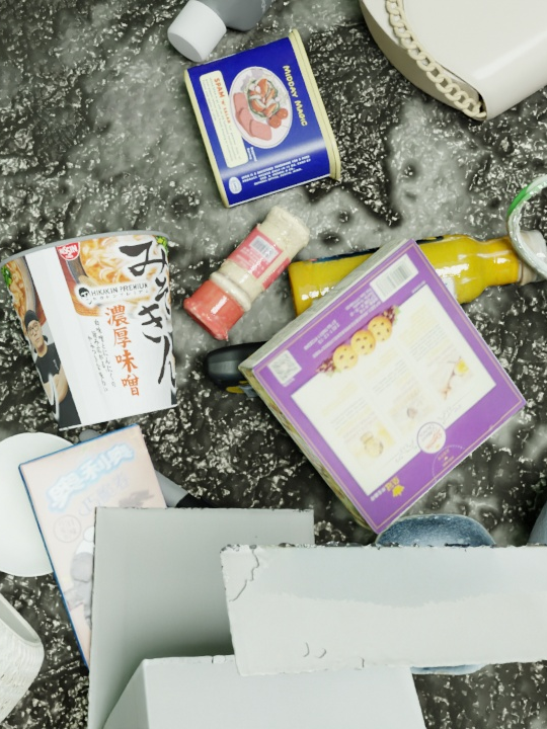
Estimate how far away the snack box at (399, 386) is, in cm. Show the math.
Opposite edges: (300, 449), (466, 313)
Real size ≈ 14.7 cm
Size in the image = √((466 - 300)² + (449 - 313)²) = 215 px
Focal length ≈ 930 px
Distance = focal length × real size / size in the image = 930 × 14.7 / 215 = 63.6 cm
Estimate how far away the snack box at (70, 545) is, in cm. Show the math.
Opposite edges: (20, 464), (87, 662)
Real size ≈ 14.7 cm
Size in the image = √((87 - 20)² + (662 - 464)²) = 209 px
Distance = focal length × real size / size in the image = 930 × 14.7 / 209 = 65.4 cm
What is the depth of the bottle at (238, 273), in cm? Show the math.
Opposite edges: (299, 218), (200, 324)
Real size ≈ 11.0 cm
Size in the image = √((299 - 200)² + (324 - 218)²) = 145 px
Distance = focal length × real size / size in the image = 930 × 11.0 / 145 = 70.6 cm
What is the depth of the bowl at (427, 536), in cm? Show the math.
Opposite edges: (434, 514), (434, 675)
Real size ≈ 11.2 cm
Size in the image = 675 - 514 = 161 px
Distance = focal length × real size / size in the image = 930 × 11.2 / 161 = 64.7 cm
